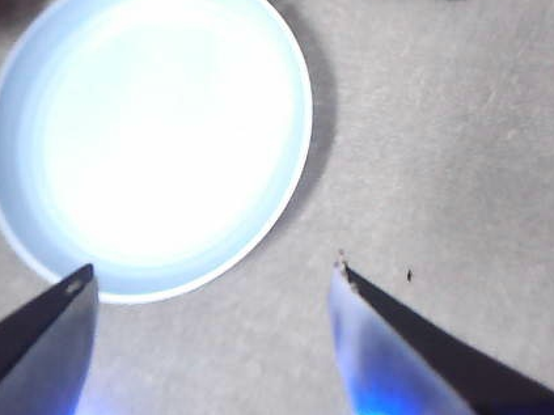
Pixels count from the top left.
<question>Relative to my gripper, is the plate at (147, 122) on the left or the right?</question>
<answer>left</answer>
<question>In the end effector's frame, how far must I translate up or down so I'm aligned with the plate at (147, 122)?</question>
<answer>3.3 centimetres down</answer>
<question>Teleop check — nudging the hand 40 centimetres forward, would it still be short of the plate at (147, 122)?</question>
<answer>no</answer>
